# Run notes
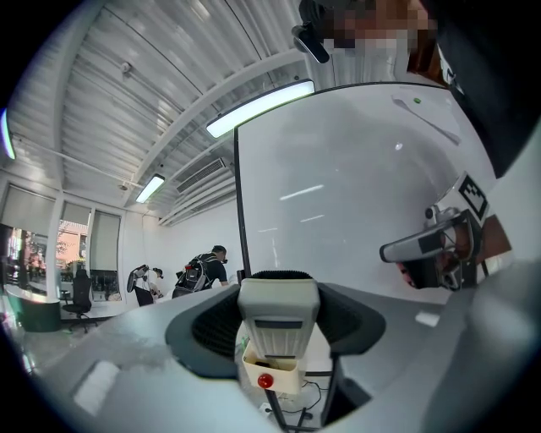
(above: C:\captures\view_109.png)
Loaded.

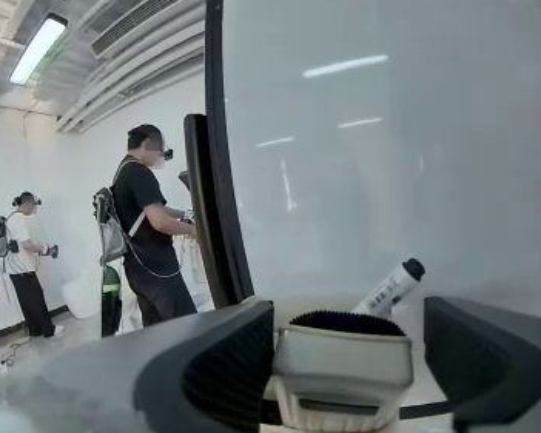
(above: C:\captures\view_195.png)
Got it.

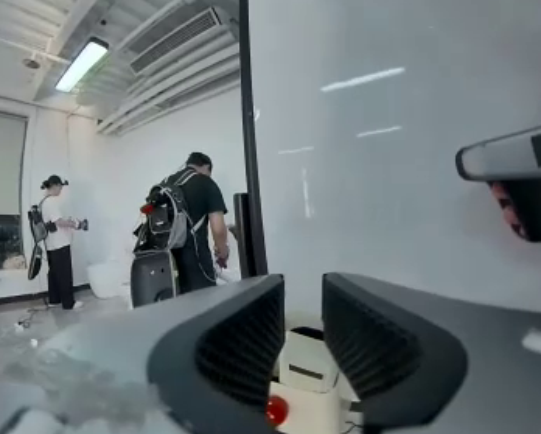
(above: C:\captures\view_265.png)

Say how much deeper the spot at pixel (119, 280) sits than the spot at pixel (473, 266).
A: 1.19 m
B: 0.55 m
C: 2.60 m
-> C: 2.60 m
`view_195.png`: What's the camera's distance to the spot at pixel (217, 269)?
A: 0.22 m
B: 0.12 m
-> A: 0.22 m
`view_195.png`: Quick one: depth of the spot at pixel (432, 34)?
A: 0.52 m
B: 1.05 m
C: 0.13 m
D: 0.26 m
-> C: 0.13 m
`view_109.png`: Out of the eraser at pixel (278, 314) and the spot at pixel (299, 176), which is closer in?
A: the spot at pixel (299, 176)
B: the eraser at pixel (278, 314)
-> B: the eraser at pixel (278, 314)
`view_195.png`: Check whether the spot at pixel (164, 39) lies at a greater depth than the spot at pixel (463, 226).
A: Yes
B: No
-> A: Yes
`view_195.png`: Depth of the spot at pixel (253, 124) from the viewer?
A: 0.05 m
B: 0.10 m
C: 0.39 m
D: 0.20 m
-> D: 0.20 m
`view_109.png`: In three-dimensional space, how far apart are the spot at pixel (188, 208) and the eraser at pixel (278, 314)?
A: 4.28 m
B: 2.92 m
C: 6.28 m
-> B: 2.92 m
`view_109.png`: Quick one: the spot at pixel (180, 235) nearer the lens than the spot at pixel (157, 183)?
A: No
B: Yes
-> A: No
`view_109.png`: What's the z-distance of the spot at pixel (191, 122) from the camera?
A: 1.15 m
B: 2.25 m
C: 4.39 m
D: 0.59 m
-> A: 1.15 m
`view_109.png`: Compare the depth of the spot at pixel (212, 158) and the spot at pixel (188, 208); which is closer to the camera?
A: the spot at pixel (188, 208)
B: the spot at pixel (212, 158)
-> B: the spot at pixel (212, 158)
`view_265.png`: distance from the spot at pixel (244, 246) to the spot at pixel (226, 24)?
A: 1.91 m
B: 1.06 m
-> A: 1.91 m
